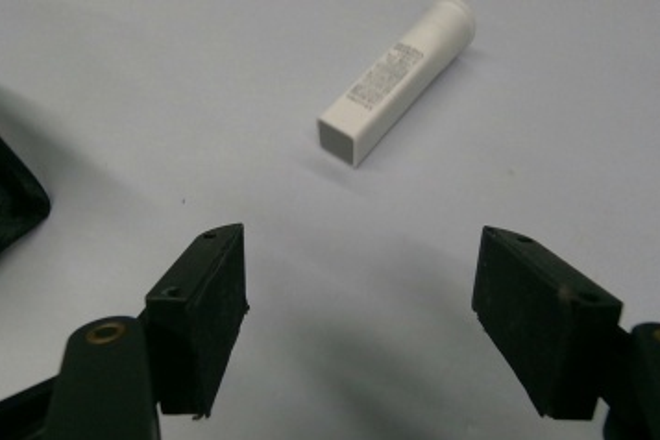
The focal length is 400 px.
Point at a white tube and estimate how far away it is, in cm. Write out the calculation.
Location: (368, 108)
Opposite edges: (377, 60), (417, 96)
Apparent size = sqrt((417 - 377)^2 + (96 - 60)^2) = 54 px
Real size ≈ 2.2 cm
Distance = focal length * real size / apparent size = 400 * 2.2 / 54 = 16.3 cm
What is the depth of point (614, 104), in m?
0.178
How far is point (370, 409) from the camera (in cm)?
12.2
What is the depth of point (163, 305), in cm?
6.4
